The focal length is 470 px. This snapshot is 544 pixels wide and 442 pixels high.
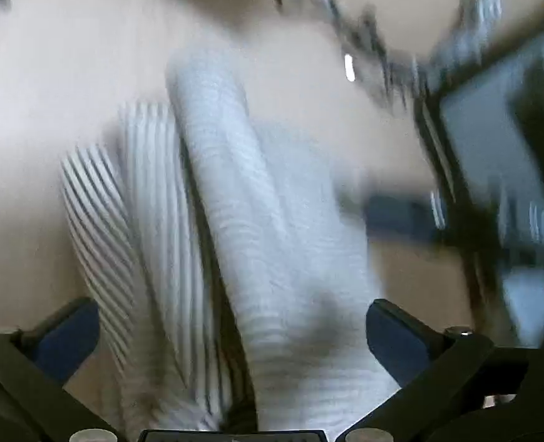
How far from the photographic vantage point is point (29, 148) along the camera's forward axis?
0.195 meters

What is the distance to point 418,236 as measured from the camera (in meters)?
0.244

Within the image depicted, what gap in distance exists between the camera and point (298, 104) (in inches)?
15.61

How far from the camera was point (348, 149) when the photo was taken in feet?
1.407

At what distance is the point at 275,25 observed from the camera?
0.439 meters

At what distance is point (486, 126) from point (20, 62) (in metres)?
0.527

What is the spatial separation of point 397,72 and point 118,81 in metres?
0.436

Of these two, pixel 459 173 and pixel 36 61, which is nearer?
pixel 36 61

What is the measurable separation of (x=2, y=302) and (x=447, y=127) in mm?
564

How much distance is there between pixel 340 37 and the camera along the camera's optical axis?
0.541 metres

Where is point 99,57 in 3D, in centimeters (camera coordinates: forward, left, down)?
(25.2, 10.1, -9.6)

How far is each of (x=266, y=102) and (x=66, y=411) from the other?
319 mm

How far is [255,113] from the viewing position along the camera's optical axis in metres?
0.343

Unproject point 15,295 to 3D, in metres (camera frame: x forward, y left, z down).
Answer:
(0.164, 0.101, 0.031)

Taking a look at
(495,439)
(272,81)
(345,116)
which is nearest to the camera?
(495,439)

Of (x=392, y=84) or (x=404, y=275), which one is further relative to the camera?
(x=392, y=84)

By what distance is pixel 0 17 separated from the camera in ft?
0.681

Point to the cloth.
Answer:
(230, 216)
